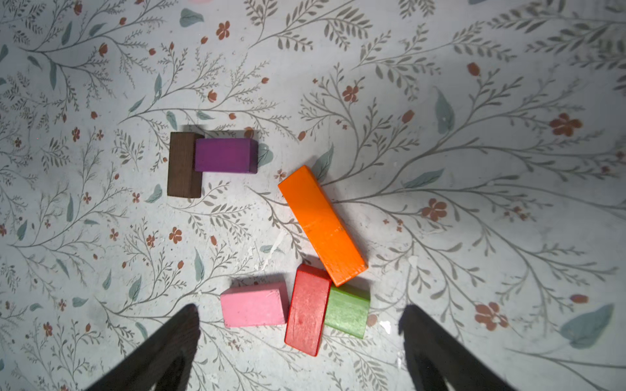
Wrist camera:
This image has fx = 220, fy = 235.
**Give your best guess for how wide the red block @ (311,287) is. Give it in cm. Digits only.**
2.8

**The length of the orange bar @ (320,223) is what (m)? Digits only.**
0.089

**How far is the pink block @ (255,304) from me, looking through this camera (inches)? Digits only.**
7.5

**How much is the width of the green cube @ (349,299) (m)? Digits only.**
0.031

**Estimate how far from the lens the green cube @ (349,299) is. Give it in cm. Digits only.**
16.6

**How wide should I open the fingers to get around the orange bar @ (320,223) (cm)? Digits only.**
2.8

